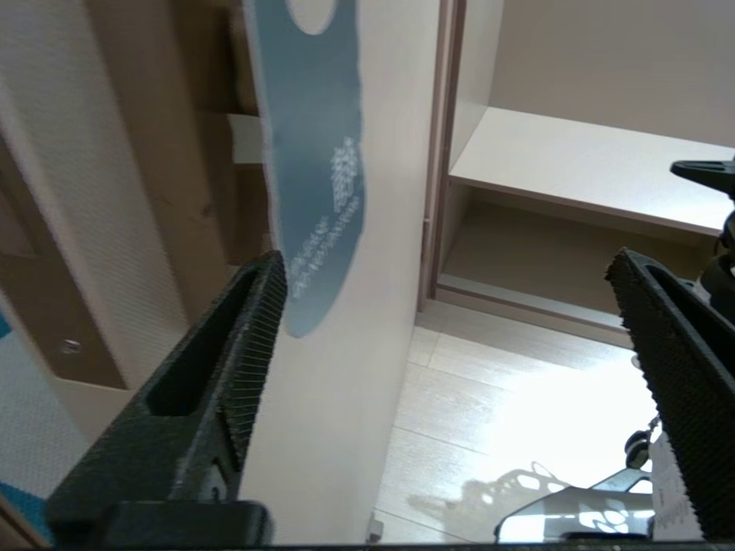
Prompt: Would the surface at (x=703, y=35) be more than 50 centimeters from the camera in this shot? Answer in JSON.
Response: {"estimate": true}

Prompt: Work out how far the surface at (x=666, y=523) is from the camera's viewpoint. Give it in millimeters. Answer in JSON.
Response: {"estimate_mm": 479}

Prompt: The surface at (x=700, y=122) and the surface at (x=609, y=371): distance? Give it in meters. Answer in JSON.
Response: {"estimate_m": 0.737}

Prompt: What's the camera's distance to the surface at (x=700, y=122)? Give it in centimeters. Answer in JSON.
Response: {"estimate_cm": 129.2}

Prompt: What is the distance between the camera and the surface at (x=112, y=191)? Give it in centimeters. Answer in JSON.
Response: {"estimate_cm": 15.6}

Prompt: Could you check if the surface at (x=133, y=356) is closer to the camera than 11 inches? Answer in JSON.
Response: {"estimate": true}

